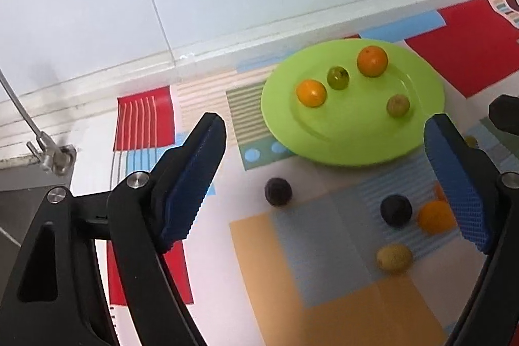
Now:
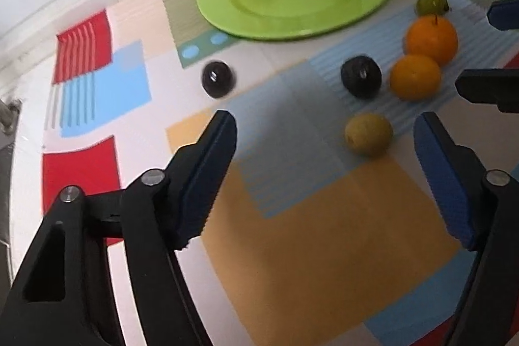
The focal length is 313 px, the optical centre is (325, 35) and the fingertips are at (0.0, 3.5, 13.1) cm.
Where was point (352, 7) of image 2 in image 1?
[398, 142]
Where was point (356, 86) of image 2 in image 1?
[391, 217]
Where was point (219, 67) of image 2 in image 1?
[281, 183]
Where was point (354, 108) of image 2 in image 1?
[387, 234]
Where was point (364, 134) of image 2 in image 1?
[392, 261]
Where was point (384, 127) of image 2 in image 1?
[407, 256]
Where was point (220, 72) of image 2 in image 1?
[281, 188]
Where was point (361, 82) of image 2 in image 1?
[396, 213]
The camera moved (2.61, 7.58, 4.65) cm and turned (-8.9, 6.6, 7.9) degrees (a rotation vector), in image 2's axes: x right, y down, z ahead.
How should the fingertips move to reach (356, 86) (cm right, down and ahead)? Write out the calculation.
In image 1: (391, 217)
Lens distortion: too large to triangulate
Estimated depth ≈ 20.4 cm
Right of the camera = (x − centre x) × depth / focal length = (356 − 325) × 20.4 / 313 = 2.0 cm
Down from the camera = (y − centre y) × depth / focal length = (86 − 35) × 20.4 / 313 = 3.3 cm
Offset = (right, down, depth) − fingertips = (2.0, 3.3, 20.4) − (0.0, 3.5, 13.1) = (2.0, -0.2, 7.3) cm
Between the fingers? no
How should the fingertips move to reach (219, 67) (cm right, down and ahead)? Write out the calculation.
In image 1: (281, 183)
Lens distortion: too large to triangulate
Estimated depth ≈ 22.5 cm
Right of the camera ≈ -7.9 cm
Down from the camera ≈ 2.4 cm
Offset = (right, down, depth) − fingertips = (-7.9, 2.4, 22.5) − (0.0, 3.5, 13.1) = (-7.9, -1.1, 9.4) cm
Between the fingers? no
